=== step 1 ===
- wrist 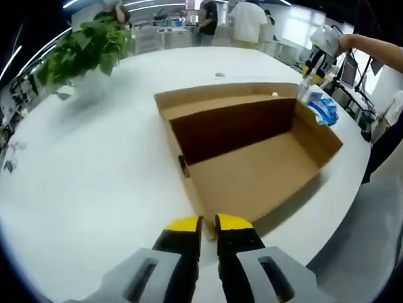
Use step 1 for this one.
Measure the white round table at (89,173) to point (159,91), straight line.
around 30.4 cm

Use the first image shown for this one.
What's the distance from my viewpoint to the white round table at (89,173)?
around 22.3 cm

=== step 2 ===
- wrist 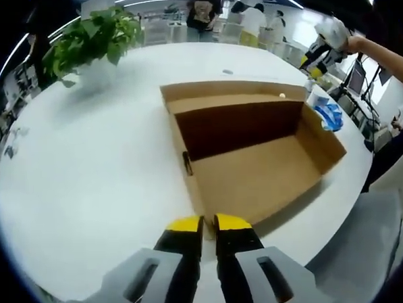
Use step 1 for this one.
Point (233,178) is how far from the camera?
around 23.1 cm

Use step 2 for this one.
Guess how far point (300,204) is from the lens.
around 20.2 cm

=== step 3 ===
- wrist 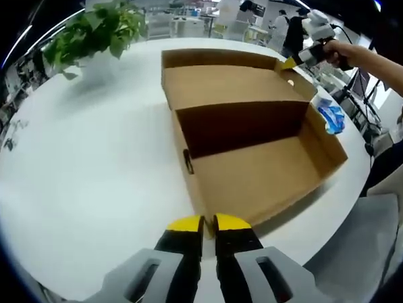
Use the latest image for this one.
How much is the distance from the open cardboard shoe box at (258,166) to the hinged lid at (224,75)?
around 18.6 cm

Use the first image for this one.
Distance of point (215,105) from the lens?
around 33.2 cm

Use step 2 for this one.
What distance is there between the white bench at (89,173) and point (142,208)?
around 13.5 cm

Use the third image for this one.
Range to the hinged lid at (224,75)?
around 25.3 cm

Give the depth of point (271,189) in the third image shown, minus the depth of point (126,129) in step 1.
-8.9 cm

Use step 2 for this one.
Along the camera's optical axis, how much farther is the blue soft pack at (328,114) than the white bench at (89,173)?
around 12.1 cm

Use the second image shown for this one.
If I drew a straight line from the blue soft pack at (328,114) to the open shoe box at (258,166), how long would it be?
around 37.7 cm

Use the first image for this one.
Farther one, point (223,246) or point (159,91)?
point (159,91)

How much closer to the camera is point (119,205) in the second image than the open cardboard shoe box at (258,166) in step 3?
4.2 cm

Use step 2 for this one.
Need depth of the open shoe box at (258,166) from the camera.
around 24.2 cm

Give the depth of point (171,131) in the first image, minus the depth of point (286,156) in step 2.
-9.3 cm

